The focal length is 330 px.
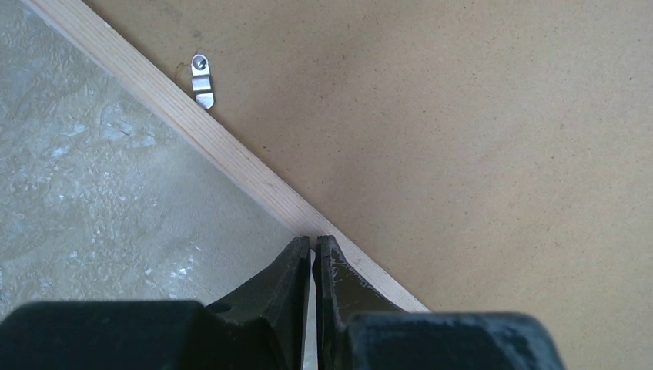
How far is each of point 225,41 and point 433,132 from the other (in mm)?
108

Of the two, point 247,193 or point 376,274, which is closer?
point 247,193

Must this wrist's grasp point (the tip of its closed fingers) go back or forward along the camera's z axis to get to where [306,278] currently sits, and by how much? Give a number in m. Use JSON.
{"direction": "back", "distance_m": 0.022}

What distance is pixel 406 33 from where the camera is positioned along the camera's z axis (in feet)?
0.528

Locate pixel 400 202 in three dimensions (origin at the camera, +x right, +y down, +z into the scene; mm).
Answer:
(35, 7, 169)

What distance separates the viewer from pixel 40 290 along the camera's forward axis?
0.472 feet

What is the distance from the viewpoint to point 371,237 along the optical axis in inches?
6.63

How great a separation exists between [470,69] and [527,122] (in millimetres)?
46

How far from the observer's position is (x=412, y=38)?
16.2 centimetres

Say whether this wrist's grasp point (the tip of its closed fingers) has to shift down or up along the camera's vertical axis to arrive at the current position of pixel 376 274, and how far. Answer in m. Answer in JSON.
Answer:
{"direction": "down", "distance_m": 0.019}

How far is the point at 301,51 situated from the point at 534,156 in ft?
0.461

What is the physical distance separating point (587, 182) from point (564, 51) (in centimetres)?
7.8

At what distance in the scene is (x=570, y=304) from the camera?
201 mm

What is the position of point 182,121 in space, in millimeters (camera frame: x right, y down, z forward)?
(-64, -29, 142)

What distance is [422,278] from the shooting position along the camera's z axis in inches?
6.96

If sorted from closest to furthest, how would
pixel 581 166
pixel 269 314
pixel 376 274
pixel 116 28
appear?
pixel 269 314 → pixel 116 28 → pixel 376 274 → pixel 581 166

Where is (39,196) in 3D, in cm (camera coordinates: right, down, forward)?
(-12.6, 0.3, 14.1)

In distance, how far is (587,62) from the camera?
0.616 feet

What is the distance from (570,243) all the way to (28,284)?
0.925 feet

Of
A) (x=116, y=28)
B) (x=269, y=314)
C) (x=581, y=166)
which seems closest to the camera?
(x=269, y=314)

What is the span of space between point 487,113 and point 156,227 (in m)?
0.176

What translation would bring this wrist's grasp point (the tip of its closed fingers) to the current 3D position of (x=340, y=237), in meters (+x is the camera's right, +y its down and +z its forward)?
(0.012, -0.001, 0.015)

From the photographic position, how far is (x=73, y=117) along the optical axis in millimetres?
141

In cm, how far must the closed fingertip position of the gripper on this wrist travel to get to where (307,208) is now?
1.8

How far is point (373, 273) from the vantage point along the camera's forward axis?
0.170 m

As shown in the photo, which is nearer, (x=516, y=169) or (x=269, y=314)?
(x=269, y=314)

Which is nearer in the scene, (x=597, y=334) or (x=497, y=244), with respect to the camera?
(x=497, y=244)
